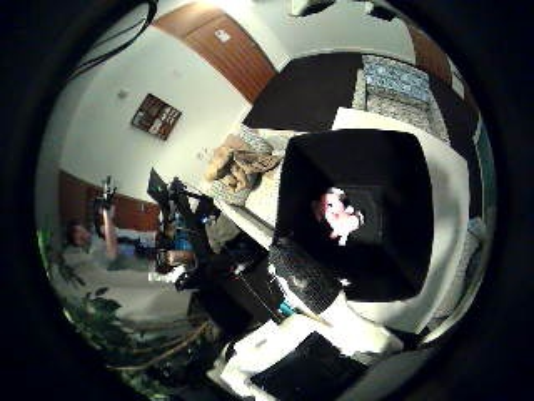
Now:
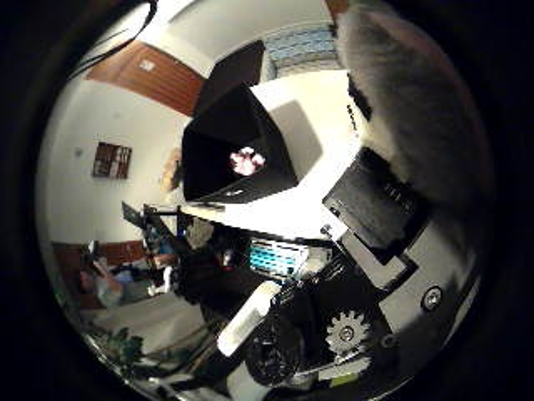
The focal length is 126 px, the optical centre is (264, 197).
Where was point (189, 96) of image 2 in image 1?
[256, 82]
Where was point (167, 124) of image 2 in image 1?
[226, 103]
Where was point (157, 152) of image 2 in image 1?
[206, 127]
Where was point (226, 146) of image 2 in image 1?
[320, 178]
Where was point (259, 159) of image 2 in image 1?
[357, 219]
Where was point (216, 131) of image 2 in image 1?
[325, 159]
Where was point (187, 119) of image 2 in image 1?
[248, 106]
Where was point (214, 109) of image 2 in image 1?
[354, 138]
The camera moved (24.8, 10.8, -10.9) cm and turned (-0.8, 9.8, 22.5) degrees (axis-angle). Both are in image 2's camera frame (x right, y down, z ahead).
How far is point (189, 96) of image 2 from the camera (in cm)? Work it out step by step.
In image 1: (256, 82)
Lens distortion: too large to triangulate
Depth ≈ 207.5 cm
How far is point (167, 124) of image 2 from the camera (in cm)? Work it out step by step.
In image 1: (226, 103)
Lens distortion: too large to triangulate
Depth ≈ 187.7 cm
